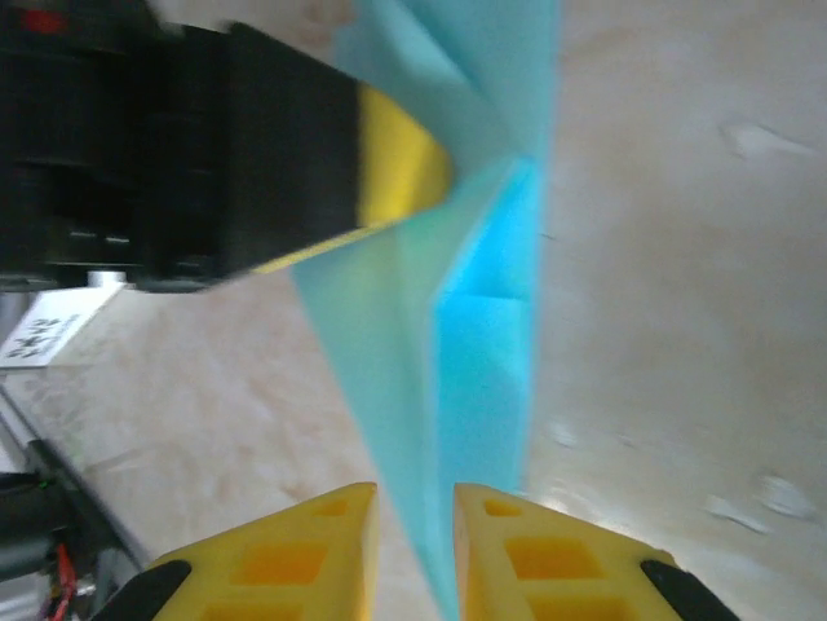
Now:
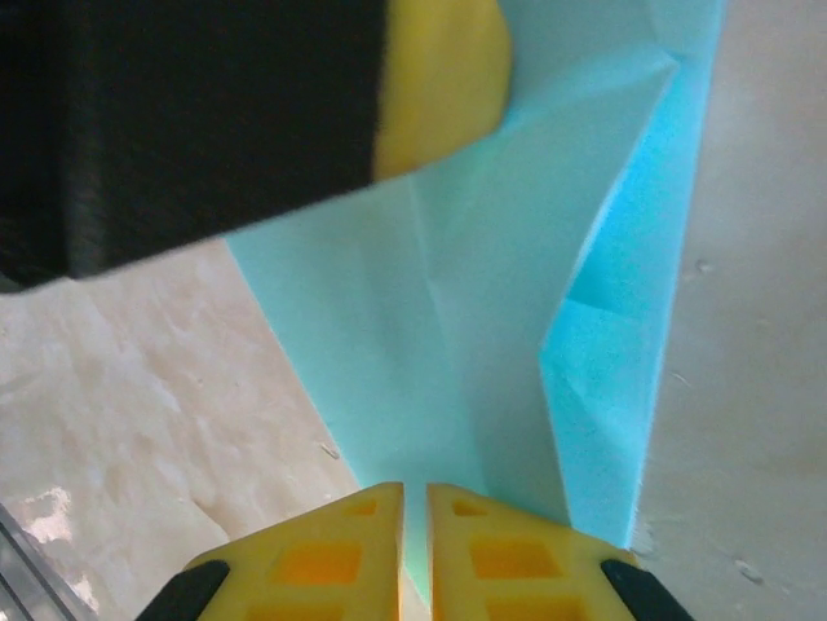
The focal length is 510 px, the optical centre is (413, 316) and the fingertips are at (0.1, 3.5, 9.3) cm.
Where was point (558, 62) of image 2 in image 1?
[473, 164]
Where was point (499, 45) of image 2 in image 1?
[434, 161]
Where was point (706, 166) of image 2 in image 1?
[558, 200]
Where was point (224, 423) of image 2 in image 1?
[303, 420]
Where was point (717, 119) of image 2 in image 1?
[560, 175]
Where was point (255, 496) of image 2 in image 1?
[326, 472]
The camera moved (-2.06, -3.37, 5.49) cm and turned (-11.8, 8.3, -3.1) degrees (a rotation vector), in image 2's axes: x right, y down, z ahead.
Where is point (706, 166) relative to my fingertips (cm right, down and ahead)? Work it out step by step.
Match in image 1: (558, 200)
Lens distortion: small
Without the rotation = (558, 200) rotated by (11.8, -8.3, 3.1) degrees = (497, 95)
Shift in x = 497 - 706 = -209 px
Pixels from centre = 497 - 413 = 84 px
Depth = (focal length · move right - pixels from centre · move ahead) / shift = (510 · (-2.06) - 84 · 5.49) / (-209) = (-1050.6 - 461.16) / (-209) = -1511.76 / (-209) = 7.2 cm
Right of the camera = (x - centre x) · depth / focal length = (706 - 413) · 7.2 / 510 = 4.1 cm
Down from the camera = (y - centre y) · depth / focal length = (166 - 316) · 7.2 / 510 = -2.1 cm
From the fingertips = (right, down, depth) - fingertips = (4.1, -2.1, 7.2) - (0.1, 3.5, 9.3) = (4.0, -5.6, -2.1) cm
Between the fingers? no
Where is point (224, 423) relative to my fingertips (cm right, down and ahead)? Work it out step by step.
Match in image 1: (303, 420)
Lens distortion: small
Without the rotation = (303, 420) rotated by (11.8, -8.3, 3.1) degrees = (223, 307)
Shift in y = 307 - 423 = -116 px
Pixels from centre = 307 - 316 = -9 px
Depth = (focal length · move down - pixels from centre · move ahead) / shift = (510 · (-3.37) - (-9) · 5.49) / (-116) = (-1718.7 - (-49.41)) / (-116) = -1669.29 / (-116) = 14.4 cm
Right of the camera = (x - centre x) · depth / focal length = (224 - 413) · 14.4 / 510 = -5.3 cm
Down from the camera = (y - centre y) · depth / focal length = (423 - 316) · 14.4 / 510 = 3.0 cm
From the fingertips = (right, down, depth) - fingertips = (-5.3, 3.0, 14.4) - (0.1, 3.5, 9.3) = (-5.4, -0.5, 5.1) cm
Between the fingers? no
